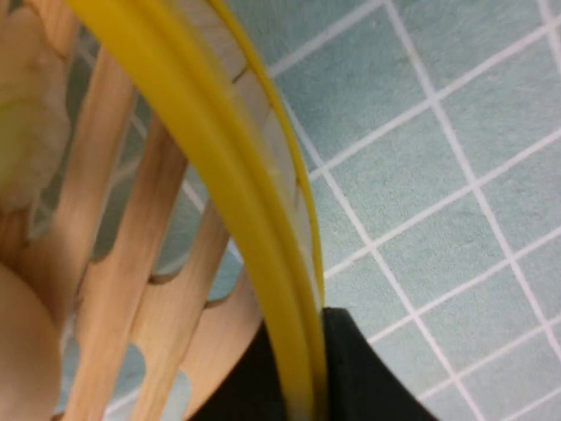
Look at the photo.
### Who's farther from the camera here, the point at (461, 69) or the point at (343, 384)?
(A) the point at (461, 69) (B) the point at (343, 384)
(A) the point at (461, 69)

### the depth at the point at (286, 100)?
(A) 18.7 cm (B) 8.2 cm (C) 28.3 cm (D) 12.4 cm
(A) 18.7 cm

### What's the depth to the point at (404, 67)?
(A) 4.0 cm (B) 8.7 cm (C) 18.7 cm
(C) 18.7 cm

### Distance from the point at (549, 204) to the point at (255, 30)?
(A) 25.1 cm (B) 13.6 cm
(B) 13.6 cm

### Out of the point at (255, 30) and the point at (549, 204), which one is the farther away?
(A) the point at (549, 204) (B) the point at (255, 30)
(A) the point at (549, 204)

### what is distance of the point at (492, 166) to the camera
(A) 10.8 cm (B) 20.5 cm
(B) 20.5 cm

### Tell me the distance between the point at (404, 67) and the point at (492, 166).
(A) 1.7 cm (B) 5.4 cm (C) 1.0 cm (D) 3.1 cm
(B) 5.4 cm

